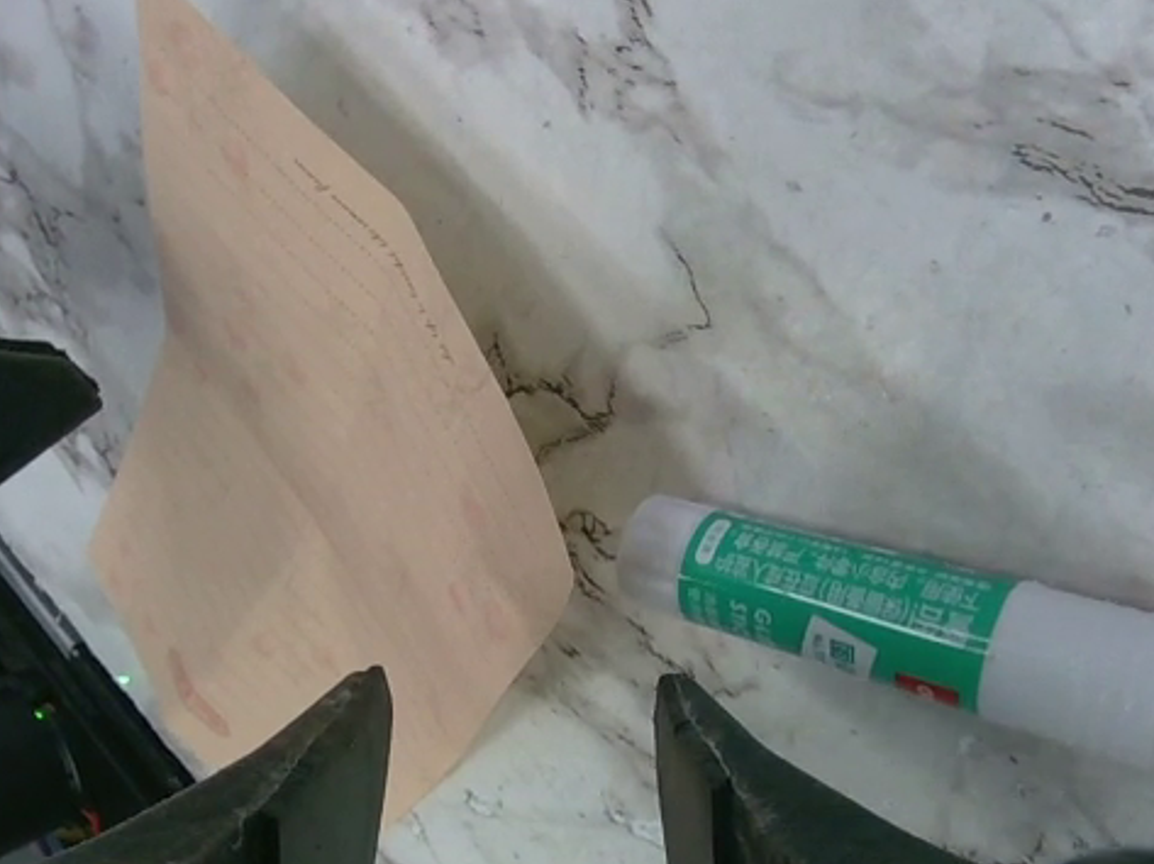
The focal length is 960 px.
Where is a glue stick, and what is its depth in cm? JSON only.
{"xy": [1067, 667], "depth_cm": 12.2}
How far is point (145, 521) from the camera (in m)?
0.303
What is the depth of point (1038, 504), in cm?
13.4
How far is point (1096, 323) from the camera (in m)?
0.122
